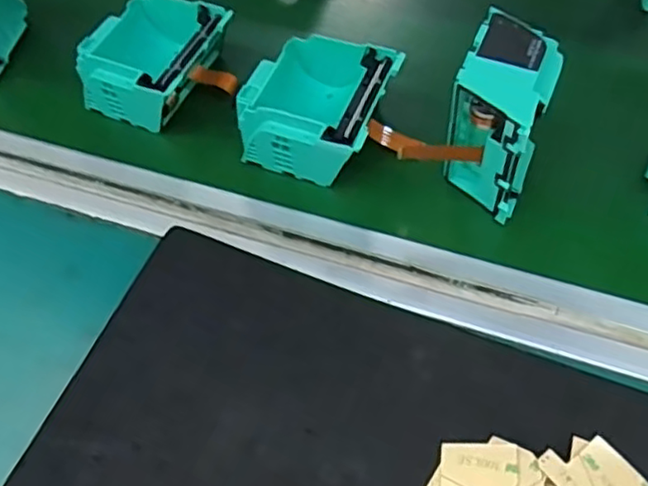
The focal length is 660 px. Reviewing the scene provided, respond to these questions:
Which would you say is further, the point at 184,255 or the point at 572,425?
the point at 184,255

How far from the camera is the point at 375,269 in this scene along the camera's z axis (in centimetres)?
32.3

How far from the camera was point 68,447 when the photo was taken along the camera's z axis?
10.97 inches

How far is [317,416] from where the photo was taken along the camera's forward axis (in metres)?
0.280

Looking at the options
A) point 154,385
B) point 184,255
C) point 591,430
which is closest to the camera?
point 591,430

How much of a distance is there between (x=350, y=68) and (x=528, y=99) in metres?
0.133

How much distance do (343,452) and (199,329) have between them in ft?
0.286

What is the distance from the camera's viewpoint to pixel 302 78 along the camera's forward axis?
377 mm

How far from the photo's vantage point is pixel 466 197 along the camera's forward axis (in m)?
0.352

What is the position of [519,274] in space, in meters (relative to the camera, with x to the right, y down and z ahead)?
(0.095, 0.015, 0.319)

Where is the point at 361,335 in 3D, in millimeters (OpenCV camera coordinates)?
(17, 41, 297)

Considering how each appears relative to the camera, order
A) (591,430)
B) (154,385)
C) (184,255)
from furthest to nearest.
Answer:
(184,255), (154,385), (591,430)

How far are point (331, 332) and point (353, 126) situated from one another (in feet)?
0.351

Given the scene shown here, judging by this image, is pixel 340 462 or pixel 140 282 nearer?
pixel 340 462

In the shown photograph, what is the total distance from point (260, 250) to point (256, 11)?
0.208 m

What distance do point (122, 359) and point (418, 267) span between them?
0.475ft

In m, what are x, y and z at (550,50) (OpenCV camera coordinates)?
(0.106, -0.090, 0.304)

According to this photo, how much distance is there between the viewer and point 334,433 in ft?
0.904

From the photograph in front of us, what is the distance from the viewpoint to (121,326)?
308 mm

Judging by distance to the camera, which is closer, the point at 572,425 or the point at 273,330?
the point at 572,425

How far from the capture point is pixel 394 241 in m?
0.339

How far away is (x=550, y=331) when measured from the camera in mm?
300

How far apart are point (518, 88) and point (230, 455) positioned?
0.201 metres
